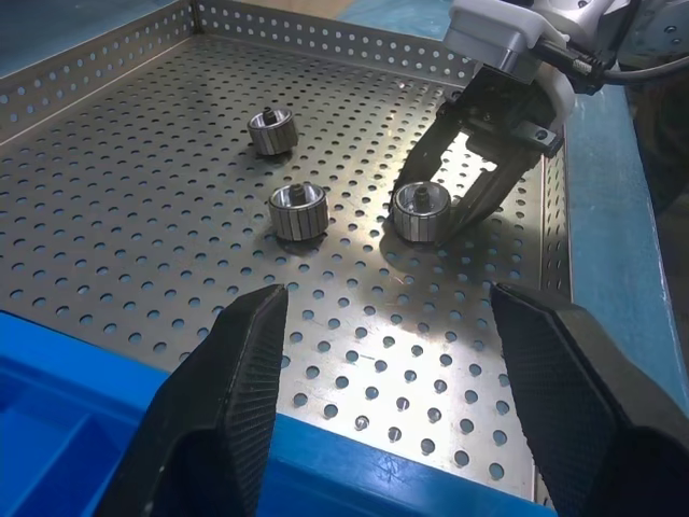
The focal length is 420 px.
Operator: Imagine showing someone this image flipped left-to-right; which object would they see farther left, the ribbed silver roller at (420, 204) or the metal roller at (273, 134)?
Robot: the ribbed silver roller
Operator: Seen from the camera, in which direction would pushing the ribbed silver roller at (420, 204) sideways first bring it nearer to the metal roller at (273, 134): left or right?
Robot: left
